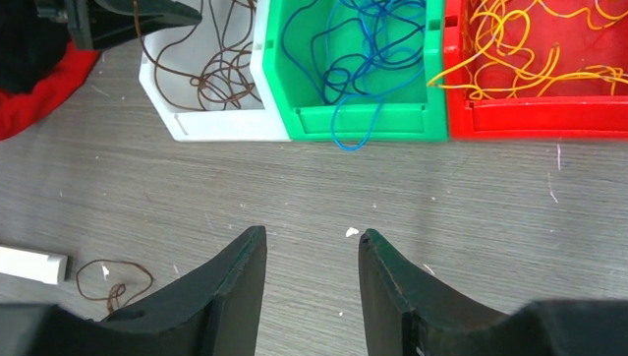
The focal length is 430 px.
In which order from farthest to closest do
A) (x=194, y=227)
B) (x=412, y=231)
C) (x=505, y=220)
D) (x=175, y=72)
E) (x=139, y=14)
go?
(x=194, y=227) → (x=175, y=72) → (x=412, y=231) → (x=505, y=220) → (x=139, y=14)

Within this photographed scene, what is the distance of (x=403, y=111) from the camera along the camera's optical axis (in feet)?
0.92

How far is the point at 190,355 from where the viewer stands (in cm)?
6.1

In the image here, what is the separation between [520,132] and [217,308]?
0.772ft

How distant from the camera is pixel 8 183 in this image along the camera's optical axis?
54.8 centimetres

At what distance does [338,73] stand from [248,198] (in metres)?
0.13

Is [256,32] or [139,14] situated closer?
[139,14]

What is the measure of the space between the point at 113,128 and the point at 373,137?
1.040 feet

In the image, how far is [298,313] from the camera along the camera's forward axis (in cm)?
34.2

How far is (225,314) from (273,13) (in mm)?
258

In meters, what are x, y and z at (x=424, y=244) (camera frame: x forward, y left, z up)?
(0.306, -0.080, -0.048)

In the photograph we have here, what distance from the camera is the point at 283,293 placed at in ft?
1.15

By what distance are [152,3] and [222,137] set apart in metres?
0.12

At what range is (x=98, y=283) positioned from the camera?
0.45 metres

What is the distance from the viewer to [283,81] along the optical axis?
301 mm

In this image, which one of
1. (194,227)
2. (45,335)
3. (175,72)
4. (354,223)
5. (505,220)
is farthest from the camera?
(194,227)

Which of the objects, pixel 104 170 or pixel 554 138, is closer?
pixel 554 138

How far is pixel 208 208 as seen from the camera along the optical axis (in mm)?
398

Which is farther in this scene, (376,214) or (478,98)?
(376,214)

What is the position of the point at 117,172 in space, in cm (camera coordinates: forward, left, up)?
(46.0, 21.2, 0.6)

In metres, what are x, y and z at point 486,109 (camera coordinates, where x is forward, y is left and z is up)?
(0.254, -0.104, 0.041)

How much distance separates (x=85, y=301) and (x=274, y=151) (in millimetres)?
273

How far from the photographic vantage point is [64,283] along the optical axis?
1.553 feet
